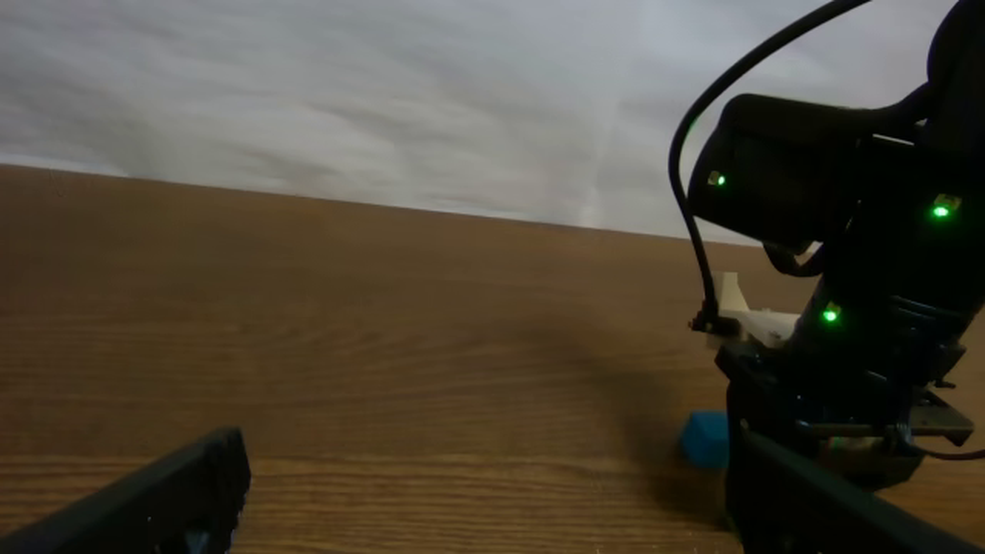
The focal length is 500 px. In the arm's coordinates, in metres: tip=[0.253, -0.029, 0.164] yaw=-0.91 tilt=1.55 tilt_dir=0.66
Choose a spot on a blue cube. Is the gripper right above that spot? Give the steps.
Blue cube: at (707, 439)
Going straight down, the gripper lands: below the picture
Gap right in the picture: about 0.168 m
Gap up in the picture: about 0.184 m
Picture right, in the arm's axes = (cos(yaw), sin(yaw)) = (cos(-0.91), sin(-0.91)) = (0.614, -0.790)
Picture up, in the arm's axes = (-sin(yaw), cos(yaw)) = (0.790, 0.614)
Move = gap right * picture right + gap up * picture up = 0.168 * (0.614, -0.790) + 0.184 * (0.790, 0.614) = (0.249, -0.020) m
Goal = tip + move = (0.253, -0.029) + (0.249, -0.020) = (0.502, -0.049) m
Length of the move = sqrt(0.249^2 + (-0.020)^2) = 0.250 m
Lined up (within 0.02 m)? 0.250 >= 0.02, so no
